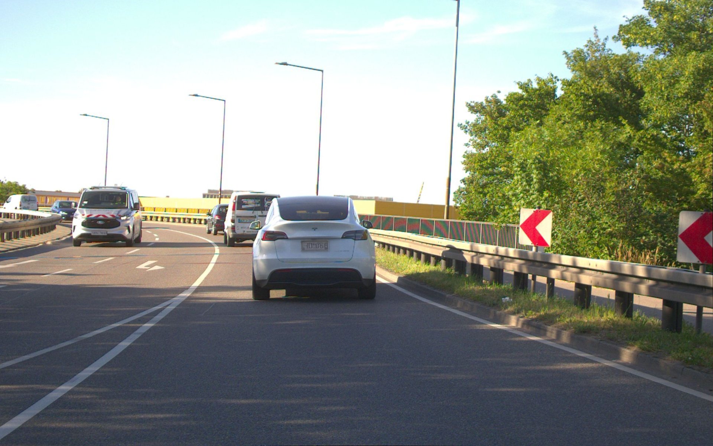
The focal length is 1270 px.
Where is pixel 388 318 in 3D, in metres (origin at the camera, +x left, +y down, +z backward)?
(-0.47, 1.34, -17.14)

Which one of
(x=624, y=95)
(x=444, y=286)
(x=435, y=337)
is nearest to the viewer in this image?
(x=435, y=337)

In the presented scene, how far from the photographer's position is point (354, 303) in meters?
19.4

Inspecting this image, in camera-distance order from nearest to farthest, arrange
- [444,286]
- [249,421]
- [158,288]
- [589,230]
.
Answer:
[249,421]
[444,286]
[158,288]
[589,230]

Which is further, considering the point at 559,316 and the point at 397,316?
the point at 397,316

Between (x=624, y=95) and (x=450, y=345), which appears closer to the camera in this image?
(x=450, y=345)

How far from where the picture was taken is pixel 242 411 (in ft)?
30.8

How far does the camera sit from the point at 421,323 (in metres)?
16.4

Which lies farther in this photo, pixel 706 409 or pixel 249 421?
pixel 706 409

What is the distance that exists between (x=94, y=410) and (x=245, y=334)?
5377 millimetres

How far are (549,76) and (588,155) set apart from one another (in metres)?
12.3

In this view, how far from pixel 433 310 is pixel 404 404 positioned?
8409 millimetres

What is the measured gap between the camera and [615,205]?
1067 inches

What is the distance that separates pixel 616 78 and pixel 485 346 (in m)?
27.6

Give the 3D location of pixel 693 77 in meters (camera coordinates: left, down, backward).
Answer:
(-10.10, -4.17, -37.86)

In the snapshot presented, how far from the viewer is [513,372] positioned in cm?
1158

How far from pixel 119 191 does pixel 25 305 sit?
1016 inches

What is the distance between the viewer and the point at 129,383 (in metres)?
10.9

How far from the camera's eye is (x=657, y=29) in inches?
1655

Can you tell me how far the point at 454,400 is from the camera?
9.96 meters

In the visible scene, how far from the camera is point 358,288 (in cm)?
1873

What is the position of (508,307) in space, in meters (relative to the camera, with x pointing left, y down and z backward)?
(-2.04, 1.17, -16.82)

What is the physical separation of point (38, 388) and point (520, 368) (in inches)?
174
